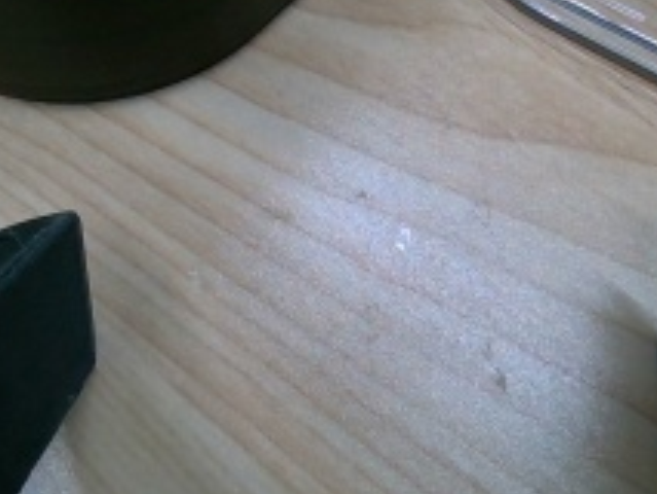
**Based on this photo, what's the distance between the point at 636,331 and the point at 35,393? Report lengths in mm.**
~86mm

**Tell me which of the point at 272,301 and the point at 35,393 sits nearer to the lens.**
the point at 35,393

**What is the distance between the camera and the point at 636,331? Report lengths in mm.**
~105mm

